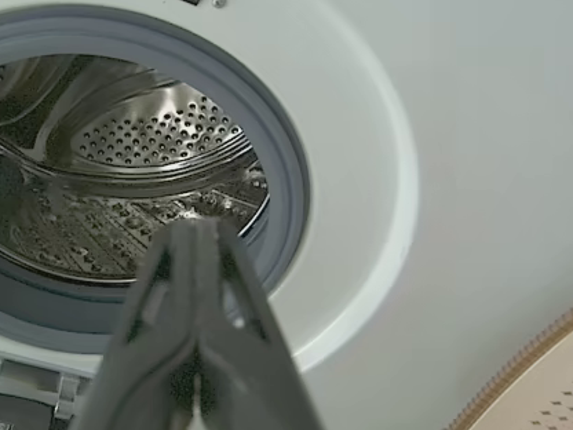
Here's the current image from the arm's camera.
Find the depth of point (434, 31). The depth is 43.7 centimeters.
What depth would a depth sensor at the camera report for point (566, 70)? Approximately 46.9 centimeters.
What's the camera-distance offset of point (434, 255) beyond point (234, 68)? My estimate is 10.3 centimeters.
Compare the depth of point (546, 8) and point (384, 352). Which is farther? Point (384, 352), I'd say.
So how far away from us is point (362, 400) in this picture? 68.0 centimeters, roughly.
